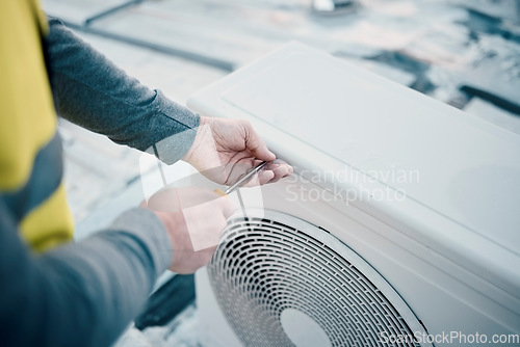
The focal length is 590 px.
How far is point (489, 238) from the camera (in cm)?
75.7
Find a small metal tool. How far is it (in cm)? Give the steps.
Position in the image: (241, 180)
Endpoints: (221, 194), (266, 162)
Size in the image = √((266 - 221)² + (194 - 162)²) = 55 px
Physical size ≈ 8.5 cm
Distance = focal length · physical size / size in the image = 590 · 8.5 / 55 = 91.2 cm
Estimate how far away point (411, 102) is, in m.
0.970
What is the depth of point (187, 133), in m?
0.923
